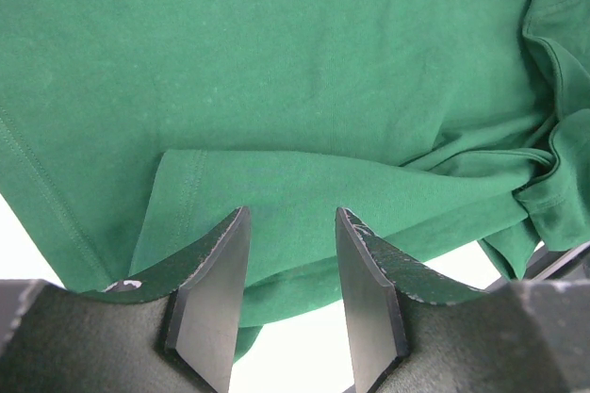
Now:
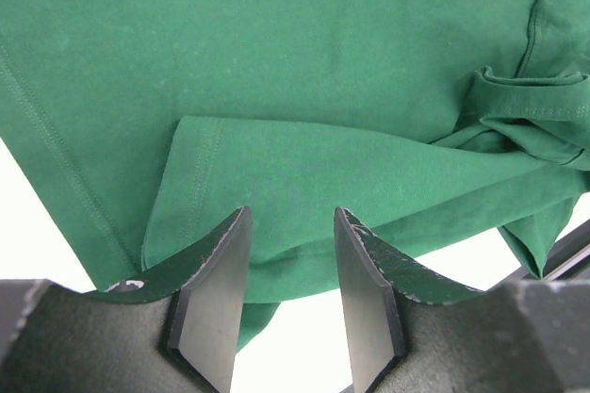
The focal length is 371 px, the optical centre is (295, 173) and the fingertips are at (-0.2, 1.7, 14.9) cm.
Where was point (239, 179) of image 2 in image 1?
[221, 213]
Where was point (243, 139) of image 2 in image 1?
[225, 173]
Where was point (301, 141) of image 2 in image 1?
[281, 172]
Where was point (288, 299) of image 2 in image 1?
[271, 322]
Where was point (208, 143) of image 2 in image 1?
[190, 178]
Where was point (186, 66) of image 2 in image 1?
[168, 97]
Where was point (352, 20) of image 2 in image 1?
[331, 45]
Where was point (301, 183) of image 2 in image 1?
[281, 214]
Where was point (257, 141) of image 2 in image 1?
[239, 174]
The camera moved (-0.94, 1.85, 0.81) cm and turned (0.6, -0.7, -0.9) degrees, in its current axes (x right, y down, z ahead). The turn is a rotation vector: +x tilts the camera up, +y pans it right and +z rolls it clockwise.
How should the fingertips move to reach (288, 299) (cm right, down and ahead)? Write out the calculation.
Match in image 1: (271, 322)
Lens distortion: small
With the camera's turn undone = (271, 322) rotated by (-0.6, 0.7, 0.9) degrees = (273, 326)
Parallax in y = 326 − 299 = 27 px
Pixels from centre = 326 − 173 = 153 px
Depth = (focal length × move down − pixels from centre × move ahead) / parallax = (371 × 1.85 − 153 × 0.81) / 27 = (686.35 − 123.93) / 27 = 562.42 / 27 = 20.8 cm
Right of the camera = (x − centre x) × depth / focal length = (288 − 295) × 20.8 / 371 = -0.4 cm
Down from the camera = (y − centre y) × depth / focal length = (299 − 173) × 20.8 / 371 = 7.1 cm
Offset = (right, down, depth) − fingertips = (-0.4, 7.1, 20.8) − (-0.2, 1.7, 14.9) = (-0.2, 5.4, 5.9) cm
Is that point where the fingertips would close? no
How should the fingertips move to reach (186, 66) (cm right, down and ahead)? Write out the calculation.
Match in image 1: (168, 97)
Lens distortion: small
With the camera's turn undone = (168, 97) rotated by (-0.6, 0.7, 0.9) degrees = (174, 99)
Parallax in y = 99 − 66 = 33 px
Pixels from centre = 99 − 173 = -74 px
Depth = (focal length × move down − pixels from centre × move ahead) / parallax = (371 × 1.85 − (-74) × 0.81) / 33 = (686.35 − (-59.94)) / 33 = 746.29 / 33 = 22.6 cm
Right of the camera = (x − centre x) × depth / focal length = (186 − 295) × 22.6 / 371 = -6.6 cm
Down from the camera = (y − centre y) × depth / focal length = (66 − 173) × 22.6 / 371 = -6.5 cm
Offset = (right, down, depth) − fingertips = (-6.6, -6.5, 22.6) − (-0.2, 1.7, 14.9) = (-6.4, -8.2, 7.7) cm
Is that point where the fingertips would close? no
